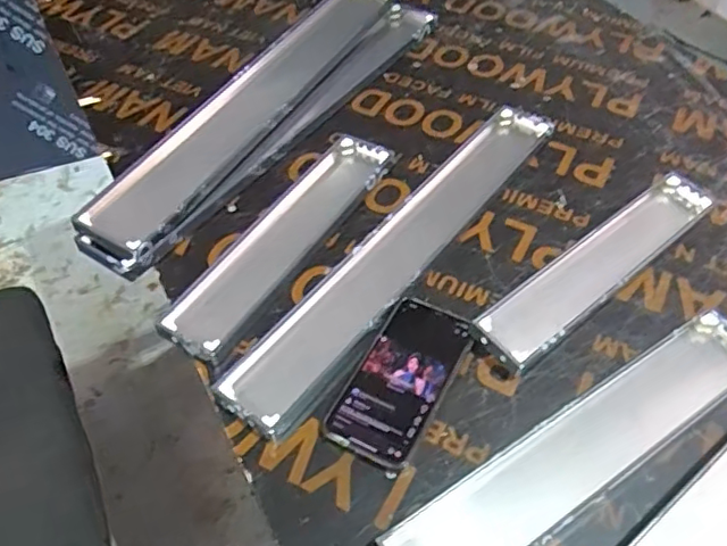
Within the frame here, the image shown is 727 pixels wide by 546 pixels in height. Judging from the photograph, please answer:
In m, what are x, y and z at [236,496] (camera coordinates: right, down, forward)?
(-0.240, 0.424, 1.225)

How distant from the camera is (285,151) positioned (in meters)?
0.749

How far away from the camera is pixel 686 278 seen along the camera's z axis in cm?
62.6

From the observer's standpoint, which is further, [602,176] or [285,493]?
[602,176]

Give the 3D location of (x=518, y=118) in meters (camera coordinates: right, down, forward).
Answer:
(0.191, -0.189, 0.785)

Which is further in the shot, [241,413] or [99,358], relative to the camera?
[99,358]

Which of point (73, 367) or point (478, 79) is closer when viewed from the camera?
point (478, 79)

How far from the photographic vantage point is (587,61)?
885 millimetres

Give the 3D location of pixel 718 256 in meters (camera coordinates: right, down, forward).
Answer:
(0.359, -0.017, 0.640)

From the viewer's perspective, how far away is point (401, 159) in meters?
0.741

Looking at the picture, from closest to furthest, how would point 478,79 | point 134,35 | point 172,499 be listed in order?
point 478,79 → point 134,35 → point 172,499

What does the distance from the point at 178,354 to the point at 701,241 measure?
1085 mm

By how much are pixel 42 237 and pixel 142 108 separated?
1.034 metres

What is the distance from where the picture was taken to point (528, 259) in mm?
646

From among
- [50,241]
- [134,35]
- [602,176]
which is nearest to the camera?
[602,176]

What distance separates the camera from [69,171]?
178.3 centimetres

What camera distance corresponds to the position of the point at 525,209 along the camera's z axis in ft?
2.263

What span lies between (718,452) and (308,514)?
323mm

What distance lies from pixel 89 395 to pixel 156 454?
222 mm

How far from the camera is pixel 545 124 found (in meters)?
0.774

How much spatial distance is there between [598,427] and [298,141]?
45.7 cm

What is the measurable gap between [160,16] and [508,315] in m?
0.705

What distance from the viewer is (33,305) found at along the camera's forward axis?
38.40 inches
